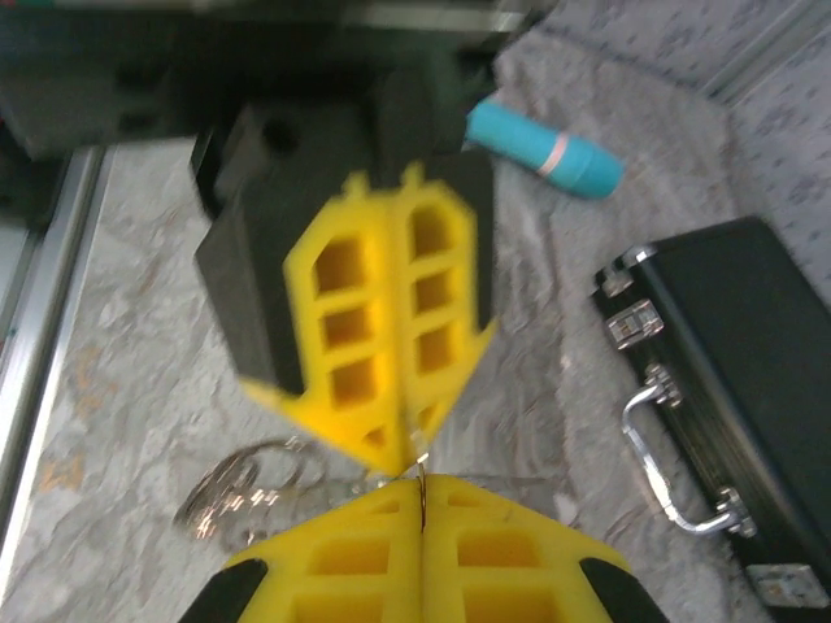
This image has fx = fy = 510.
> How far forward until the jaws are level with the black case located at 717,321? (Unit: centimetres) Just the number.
26.2
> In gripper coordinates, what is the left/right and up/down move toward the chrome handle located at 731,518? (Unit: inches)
right: 8.4 and down: 7.9
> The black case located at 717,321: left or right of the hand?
right
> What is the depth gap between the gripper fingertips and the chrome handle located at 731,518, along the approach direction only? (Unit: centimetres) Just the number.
17.8
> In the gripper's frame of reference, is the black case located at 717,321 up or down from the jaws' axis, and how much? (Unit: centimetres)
down: 9.2
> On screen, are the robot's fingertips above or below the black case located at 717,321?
below
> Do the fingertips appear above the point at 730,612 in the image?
yes
